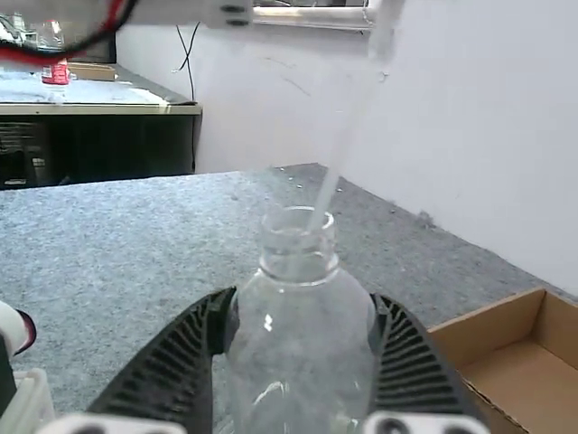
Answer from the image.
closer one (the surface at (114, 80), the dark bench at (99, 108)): dark bench at (99, 108)
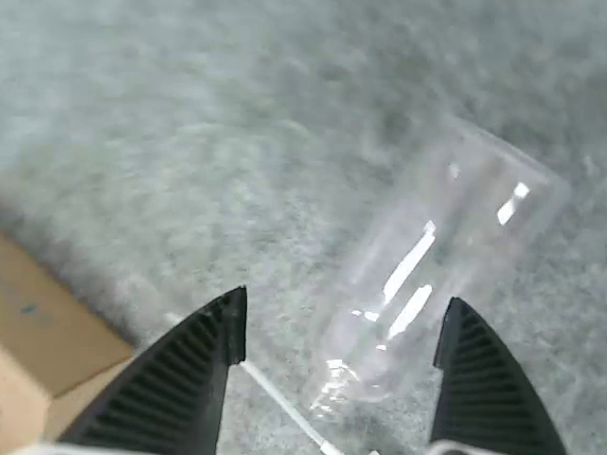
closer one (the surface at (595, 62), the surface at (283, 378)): surface at (595, 62)
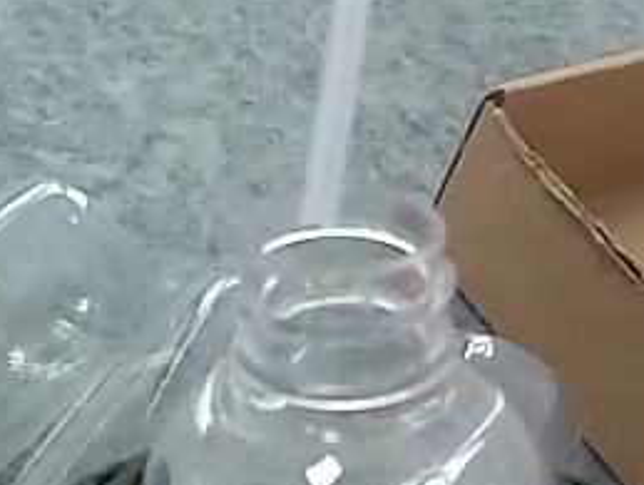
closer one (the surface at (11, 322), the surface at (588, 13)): surface at (11, 322)
